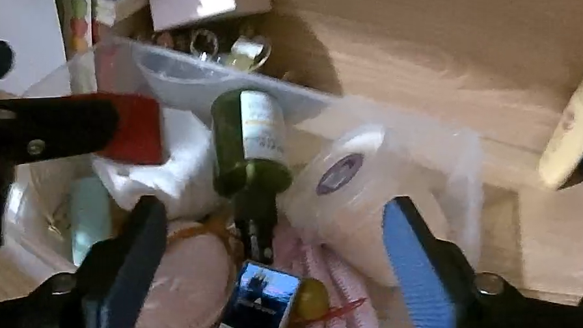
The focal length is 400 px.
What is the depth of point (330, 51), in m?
0.341
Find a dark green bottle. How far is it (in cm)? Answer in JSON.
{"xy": [250, 143], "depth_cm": 19.7}
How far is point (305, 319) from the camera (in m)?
0.155
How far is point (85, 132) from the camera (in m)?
0.116
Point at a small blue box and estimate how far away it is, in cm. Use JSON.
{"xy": [256, 307], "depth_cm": 15.0}
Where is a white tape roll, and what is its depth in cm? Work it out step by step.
Position in the image: (347, 173)
Edges: (329, 245), (418, 165)
Size in pixels = √((418 − 329)² + (245 − 165)²) = 120 px
Real size ≈ 5.5 cm
Depth = focal length × real size / size in pixels = 400 × 5.5 / 120 = 18.3 cm
